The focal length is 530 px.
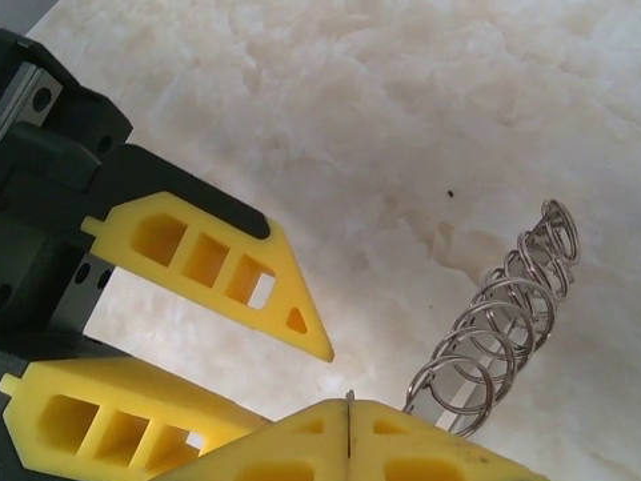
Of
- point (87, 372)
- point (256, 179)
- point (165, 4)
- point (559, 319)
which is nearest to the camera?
point (87, 372)

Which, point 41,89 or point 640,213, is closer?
point 41,89

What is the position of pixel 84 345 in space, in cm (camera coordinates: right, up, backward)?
(-6.6, -2.9, -15.0)

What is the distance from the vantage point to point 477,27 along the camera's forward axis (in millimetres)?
313

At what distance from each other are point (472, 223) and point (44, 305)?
19.7 centimetres

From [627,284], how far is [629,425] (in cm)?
6.0

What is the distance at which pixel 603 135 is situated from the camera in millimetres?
255

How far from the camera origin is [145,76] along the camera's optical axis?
43.3cm

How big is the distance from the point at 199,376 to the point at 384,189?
0.489 ft

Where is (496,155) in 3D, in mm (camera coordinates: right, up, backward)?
(94, 46, -276)

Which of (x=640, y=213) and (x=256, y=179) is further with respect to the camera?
(x=256, y=179)

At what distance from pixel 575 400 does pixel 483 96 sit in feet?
0.553

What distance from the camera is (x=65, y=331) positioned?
15.9cm

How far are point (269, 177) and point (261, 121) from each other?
0.155ft

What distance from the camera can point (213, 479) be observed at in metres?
0.068

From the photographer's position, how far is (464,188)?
0.276 meters

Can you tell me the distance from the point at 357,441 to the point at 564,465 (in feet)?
0.583

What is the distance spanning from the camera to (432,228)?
0.275m

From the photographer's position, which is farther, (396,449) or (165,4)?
(165,4)

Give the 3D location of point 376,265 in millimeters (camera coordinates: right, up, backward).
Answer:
(30, -13, -281)

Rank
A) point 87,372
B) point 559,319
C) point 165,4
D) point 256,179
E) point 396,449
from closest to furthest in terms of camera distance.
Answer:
point 396,449 → point 87,372 → point 559,319 → point 256,179 → point 165,4

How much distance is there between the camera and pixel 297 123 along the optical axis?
343 mm

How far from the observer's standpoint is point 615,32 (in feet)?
0.896
